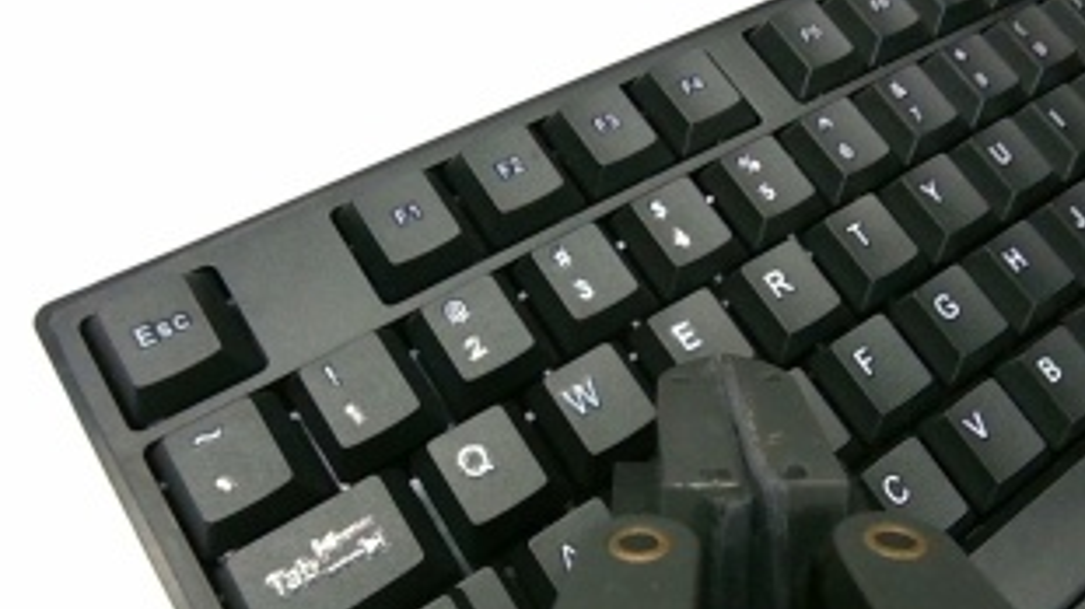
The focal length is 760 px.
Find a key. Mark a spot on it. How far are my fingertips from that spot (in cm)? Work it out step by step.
Where the fingertips would meet: at (722, 418), depth ≈ 11.4 cm
Key: at (169, 341), depth ≈ 10.6 cm
Forward = object depth - fingertip depth = 10.6 - 11.4 = -0.8 cm
Right of the fingertips ≈ -7.8 cm
Down from the fingertips ≈ -1.1 cm
Straight-line distance = √(forward² + right² + down²) = √((-0.8)² + (-7.8)² + (-1.1)²) = 7.9 cm
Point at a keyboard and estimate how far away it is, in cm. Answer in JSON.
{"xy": [309, 306], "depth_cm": 11.4}
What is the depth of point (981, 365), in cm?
13.1
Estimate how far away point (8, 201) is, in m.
0.132
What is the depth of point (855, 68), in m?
0.149
